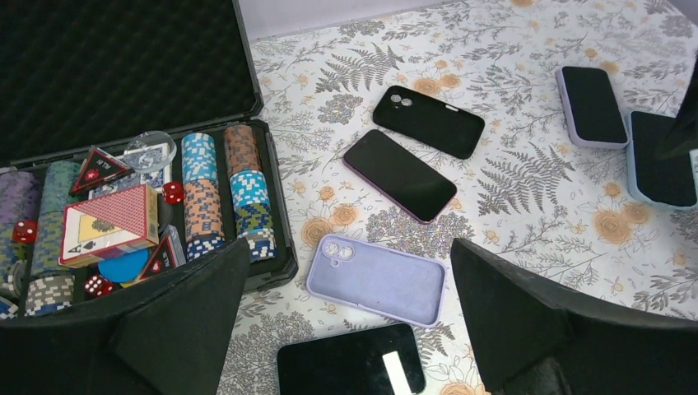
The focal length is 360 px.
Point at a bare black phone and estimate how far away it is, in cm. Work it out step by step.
Location: (349, 363)
Endpoints: (276, 359), (420, 359)
Size in the image = 420 - 276 = 144 px
Real size ~ 14.7 cm
Distance = focal length * real size / size in the image = 360 * 14.7 / 144 = 36.8 cm
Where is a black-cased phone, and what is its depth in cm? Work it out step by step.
Location: (428, 122)
Endpoints: (380, 100), (477, 141)
Size in the image = sqrt((477 - 380)**2 + (141 - 100)**2) = 105 px
Real size ~ 15.3 cm
Distance = focal length * real size / size in the image = 360 * 15.3 / 105 = 52.5 cm
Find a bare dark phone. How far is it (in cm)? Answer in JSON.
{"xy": [400, 174], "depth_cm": 46.4}
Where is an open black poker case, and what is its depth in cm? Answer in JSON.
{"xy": [123, 66], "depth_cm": 43.8}
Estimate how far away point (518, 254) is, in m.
0.422
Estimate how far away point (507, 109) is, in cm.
52.5
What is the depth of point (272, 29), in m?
0.612
